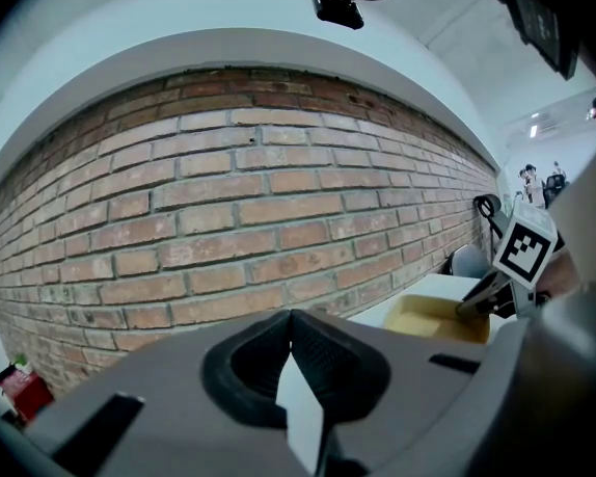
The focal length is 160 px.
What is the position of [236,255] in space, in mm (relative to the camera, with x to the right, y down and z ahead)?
(-116, 32, 281)

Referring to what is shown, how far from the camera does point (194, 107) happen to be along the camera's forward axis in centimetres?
25.5

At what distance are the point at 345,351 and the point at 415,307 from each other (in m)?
0.294

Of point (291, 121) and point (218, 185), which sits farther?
point (291, 121)

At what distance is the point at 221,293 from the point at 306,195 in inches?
10.36

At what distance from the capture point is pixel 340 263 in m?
0.348

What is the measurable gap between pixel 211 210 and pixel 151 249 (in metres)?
0.145

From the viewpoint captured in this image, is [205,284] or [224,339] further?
[205,284]

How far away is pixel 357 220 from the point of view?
367 millimetres

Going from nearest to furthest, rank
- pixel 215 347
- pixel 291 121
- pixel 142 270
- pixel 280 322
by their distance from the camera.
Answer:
pixel 215 347, pixel 280 322, pixel 142 270, pixel 291 121

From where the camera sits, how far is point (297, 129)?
0.330m

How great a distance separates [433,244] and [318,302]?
1.595ft

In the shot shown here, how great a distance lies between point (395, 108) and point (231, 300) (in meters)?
0.843

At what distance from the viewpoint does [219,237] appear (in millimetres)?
273

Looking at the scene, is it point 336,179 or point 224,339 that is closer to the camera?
point 224,339

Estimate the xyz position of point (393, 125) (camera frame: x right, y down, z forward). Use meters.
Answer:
(0.348, -0.404, 0.445)

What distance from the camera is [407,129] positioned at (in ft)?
1.556

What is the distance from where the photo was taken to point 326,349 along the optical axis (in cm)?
7.2

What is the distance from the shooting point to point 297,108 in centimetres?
33.2

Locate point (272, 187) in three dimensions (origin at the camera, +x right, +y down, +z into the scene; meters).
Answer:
(-0.051, -0.104, 0.307)

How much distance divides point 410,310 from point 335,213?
25.6 cm

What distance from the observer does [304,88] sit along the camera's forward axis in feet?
1.120

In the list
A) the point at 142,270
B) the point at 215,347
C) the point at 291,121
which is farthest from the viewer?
the point at 291,121
